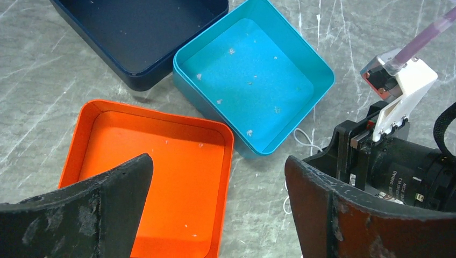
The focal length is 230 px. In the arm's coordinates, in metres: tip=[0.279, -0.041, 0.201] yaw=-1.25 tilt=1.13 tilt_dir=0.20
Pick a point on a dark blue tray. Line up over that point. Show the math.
Dark blue tray: pixel (135, 30)
Going straight down, the gripper lands at: (189, 172)
Offset right in the picture ~ -0.092 m
Offset up in the picture ~ 0.208 m
Picture right, in the arm's axes = (cos(yaw), sin(yaw)) = (cos(-1.25), sin(-1.25)) = (0.315, -0.949)
Picture up, in the arm's axes = (-sin(yaw), cos(yaw)) = (0.949, 0.315)
Move = offset right * picture right + offset up * picture up = -0.092 * (0.315, -0.949) + 0.208 * (0.949, 0.315) = (0.168, 0.153) m
Goal = tip + move = (0.279, -0.041) + (0.168, 0.153) = (0.447, 0.112) m
Length of the move = sqrt(0.168**2 + 0.153**2) = 0.227 m
Lined up already (within 0.02 m)? 0.227 >= 0.02, so no
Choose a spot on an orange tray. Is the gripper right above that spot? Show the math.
Orange tray: pixel (122, 131)
Going straight down, the gripper lands at: (189, 172)
Offset right in the picture ~ -0.093 m
Offset up in the picture ~ 0.053 m
Picture right, in the arm's axes = (cos(yaw), sin(yaw)) = (cos(-1.25), sin(-1.25)) = (0.315, -0.949)
Picture up, in the arm's axes = (-sin(yaw), cos(yaw)) = (0.949, 0.315)
Move = offset right * picture right + offset up * picture up = -0.093 * (0.315, -0.949) + 0.053 * (0.949, 0.315) = (0.021, 0.105) m
Goal = tip + move = (0.279, -0.041) + (0.021, 0.105) = (0.300, 0.064) m
Length of the move = sqrt(0.021**2 + 0.105**2) = 0.107 m
Lined up (within 0.02 m)? 0.107 >= 0.02, so no
